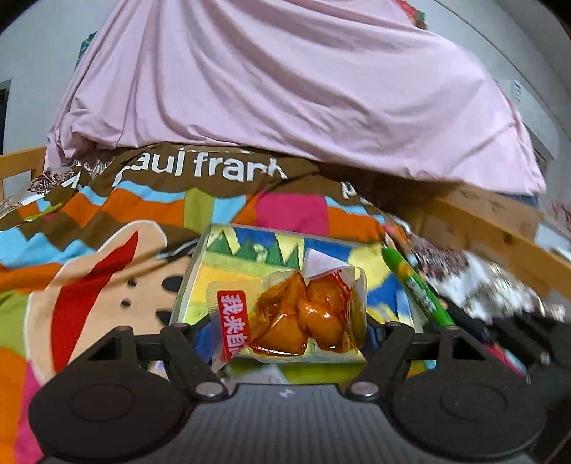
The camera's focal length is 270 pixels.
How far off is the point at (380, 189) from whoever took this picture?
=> Looks like 0.860 m.
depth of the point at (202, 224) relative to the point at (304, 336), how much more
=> The point at (202, 224) is farther by 0.313 m.
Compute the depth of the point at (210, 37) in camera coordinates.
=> Close to 0.564 m.
